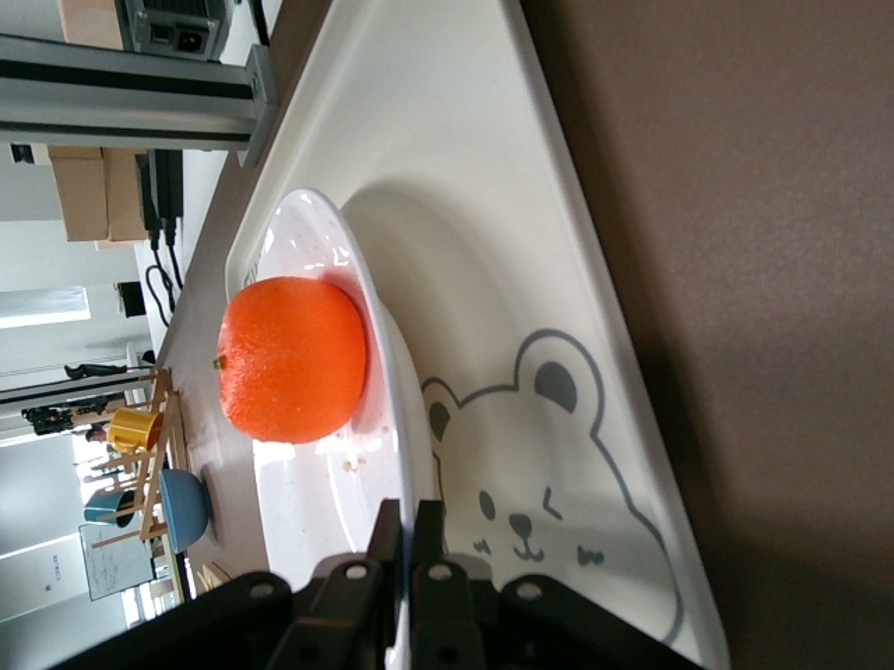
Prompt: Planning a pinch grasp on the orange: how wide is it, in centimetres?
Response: Width-wise, the orange comes in at 5.6 centimeters.

